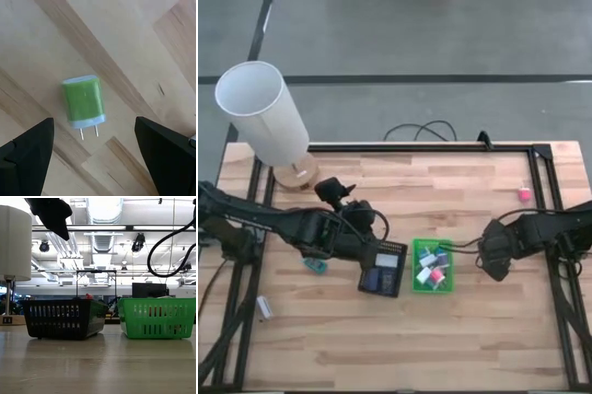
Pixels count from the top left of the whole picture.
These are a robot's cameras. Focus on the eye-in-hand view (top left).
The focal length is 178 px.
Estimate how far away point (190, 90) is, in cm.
17.4
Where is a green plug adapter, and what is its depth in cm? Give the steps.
Location: (83, 106)
Edge pixels: (67, 110), (102, 104)
Size in pixels = sqrt((102 - 67)**2 + (110 - 104)**2) = 36 px
Real size ~ 2.7 cm
Distance = focal length * real size / size in pixels = 178 * 2.7 / 36 = 13.4 cm
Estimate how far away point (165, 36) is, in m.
0.157
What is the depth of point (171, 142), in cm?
7.2
